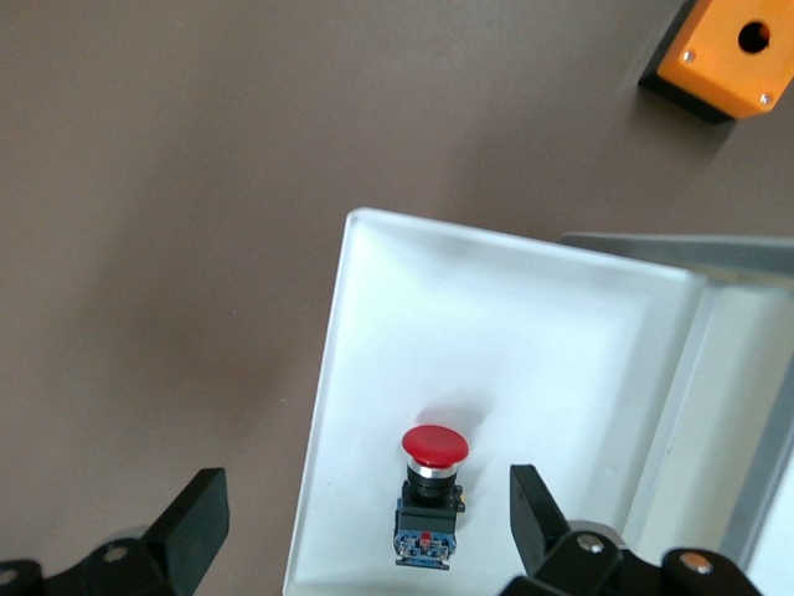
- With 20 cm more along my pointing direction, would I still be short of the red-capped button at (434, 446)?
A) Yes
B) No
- B)
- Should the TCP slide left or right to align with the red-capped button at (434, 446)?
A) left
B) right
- B)
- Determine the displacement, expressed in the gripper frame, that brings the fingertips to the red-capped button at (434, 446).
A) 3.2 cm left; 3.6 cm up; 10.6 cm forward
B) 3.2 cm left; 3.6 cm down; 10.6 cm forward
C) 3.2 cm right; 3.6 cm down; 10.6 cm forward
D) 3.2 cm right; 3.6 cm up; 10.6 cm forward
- C)
